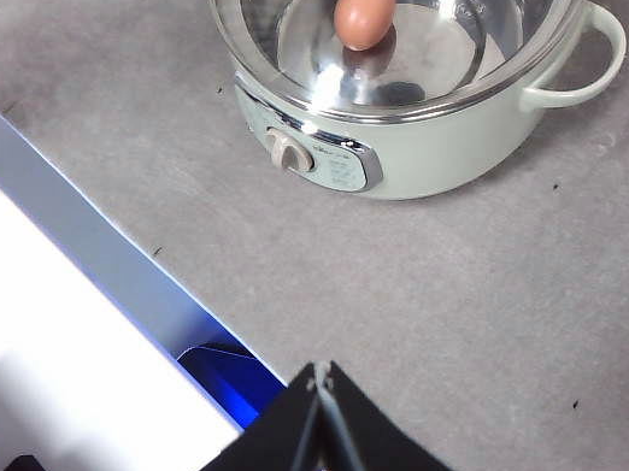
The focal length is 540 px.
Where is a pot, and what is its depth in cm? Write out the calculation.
Location: (457, 147)
Endpoints: (235, 92), (601, 92)
Span in pixels = 601 - 235 = 366 px
True span ≈ 23.2 cm
Depth = focal length × true span / span in pixels = 540 × 23.2 / 366 = 34.2 cm
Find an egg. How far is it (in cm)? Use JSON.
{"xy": [363, 13], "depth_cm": 40.6}
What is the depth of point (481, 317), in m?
0.411
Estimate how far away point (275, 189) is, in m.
0.465
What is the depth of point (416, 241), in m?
0.434
